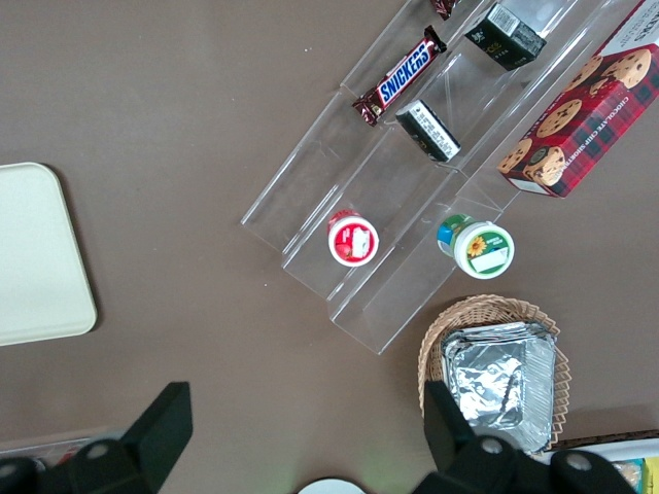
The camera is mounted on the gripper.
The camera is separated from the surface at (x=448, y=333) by 61.6 centimeters.
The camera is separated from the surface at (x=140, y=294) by 60.5 centimeters.
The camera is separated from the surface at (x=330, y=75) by 55.0 centimeters.
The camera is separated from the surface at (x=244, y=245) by 59.6 centimeters.
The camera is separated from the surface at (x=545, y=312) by 65.3 centimeters.
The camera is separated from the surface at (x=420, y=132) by 41.4 centimeters.
